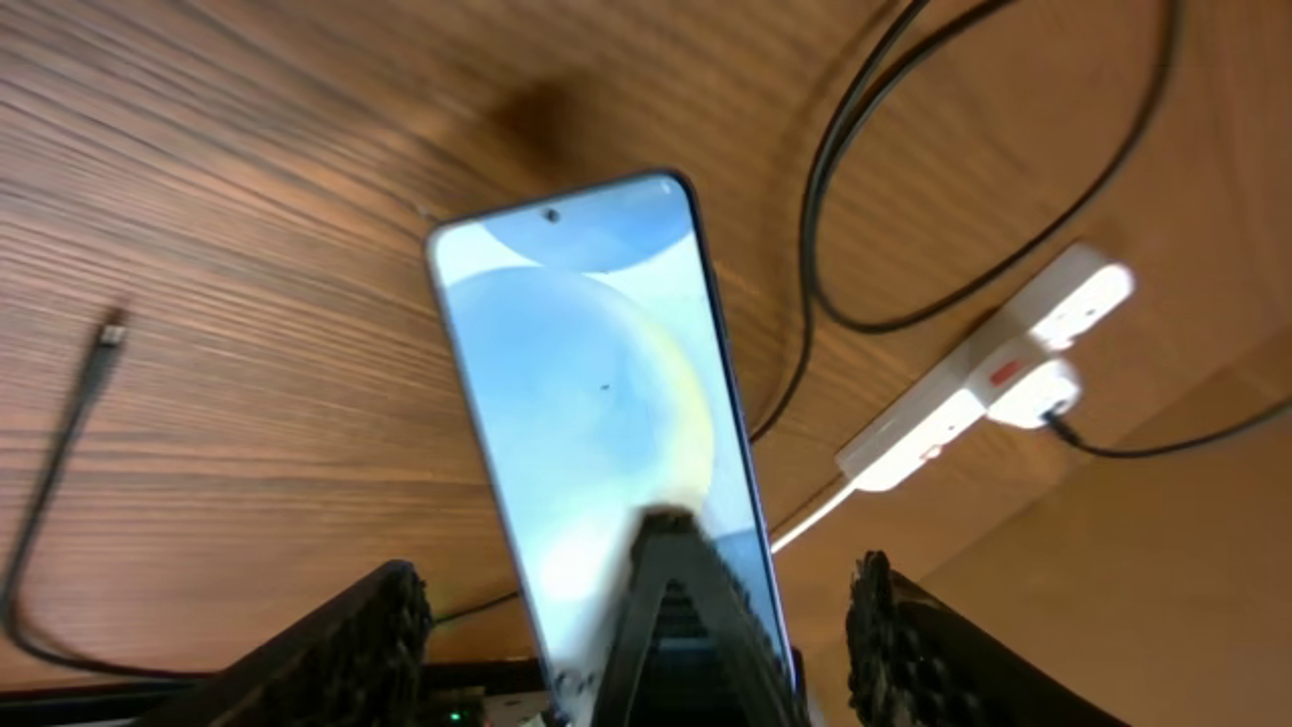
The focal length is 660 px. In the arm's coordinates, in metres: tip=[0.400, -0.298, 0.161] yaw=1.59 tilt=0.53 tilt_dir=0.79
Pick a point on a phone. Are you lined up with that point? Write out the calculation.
Phone: pixel (572, 275)
Spot straight below the gripper: (440, 101)
Gap right in the picture ≈ 0.019 m
Gap up in the picture ≈ -0.019 m
Picture right, in the arm's axes = (cos(yaw), sin(yaw)) = (cos(1.59), sin(1.59)) = (-0.019, 1.000)
Picture up, in the arm's axes = (-sin(yaw), cos(yaw)) = (-1.000, -0.019)
Move = gap right × picture right + gap up × picture up = 0.019 × (-0.019, 1.000) + (-0.019) × (-1.000, -0.019) = (0.019, 0.019) m
Goal = tip + move = (0.400, -0.298) + (0.019, 0.019) = (0.419, -0.279) m
Length of the move = √(0.019² + 0.019²) = 0.027 m
Lined up (within 0.02 m)? 0.027 ≥ 0.02, so no
